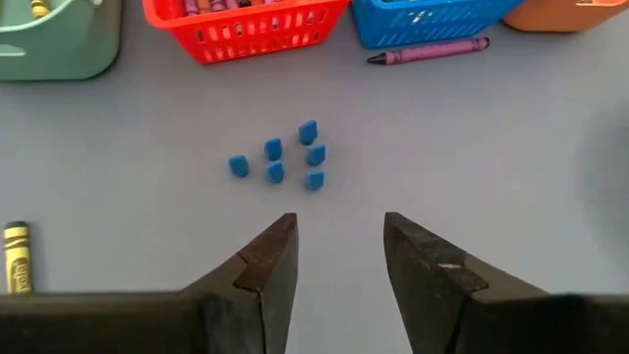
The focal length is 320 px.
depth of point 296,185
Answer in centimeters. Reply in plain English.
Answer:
About 19.8 cm.
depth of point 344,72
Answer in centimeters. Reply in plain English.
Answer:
About 22.0 cm.
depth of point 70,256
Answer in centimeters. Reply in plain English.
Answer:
About 17.7 cm.
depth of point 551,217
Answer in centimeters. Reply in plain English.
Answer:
About 20.7 cm.
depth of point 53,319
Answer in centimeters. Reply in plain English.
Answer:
About 3.6 cm.
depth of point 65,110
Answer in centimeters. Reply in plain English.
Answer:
About 19.6 cm.
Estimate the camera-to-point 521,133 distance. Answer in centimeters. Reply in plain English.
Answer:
Approximately 22.1 cm.
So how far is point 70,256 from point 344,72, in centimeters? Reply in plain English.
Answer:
About 20.0 cm.
